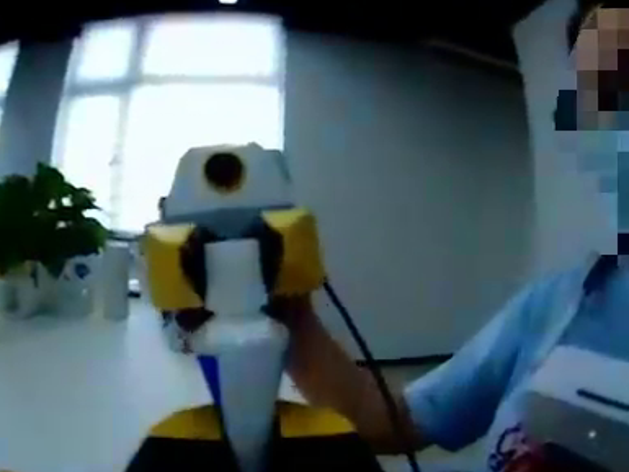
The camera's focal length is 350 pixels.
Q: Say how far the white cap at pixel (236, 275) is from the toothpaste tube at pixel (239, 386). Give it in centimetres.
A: 2.9 cm
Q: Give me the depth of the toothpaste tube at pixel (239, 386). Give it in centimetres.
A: 8.1 cm
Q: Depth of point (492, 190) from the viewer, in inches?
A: 105.2 in
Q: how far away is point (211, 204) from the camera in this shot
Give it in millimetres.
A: 193 mm
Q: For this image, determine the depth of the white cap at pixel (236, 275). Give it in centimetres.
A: 8.5 cm
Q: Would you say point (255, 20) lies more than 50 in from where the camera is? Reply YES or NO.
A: YES
